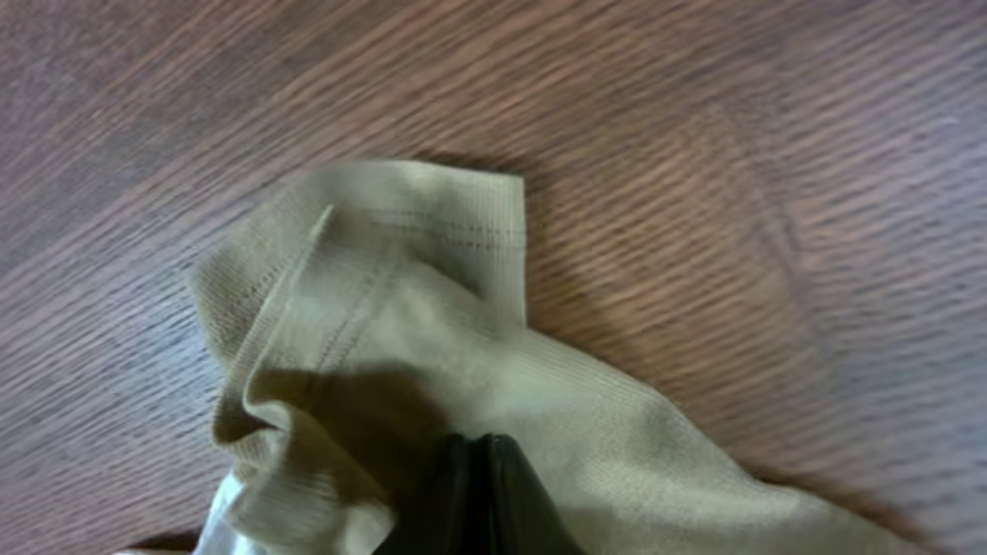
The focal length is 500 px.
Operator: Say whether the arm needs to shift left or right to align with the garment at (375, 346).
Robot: left
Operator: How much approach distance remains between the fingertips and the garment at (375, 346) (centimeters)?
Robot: 1.7 centimetres
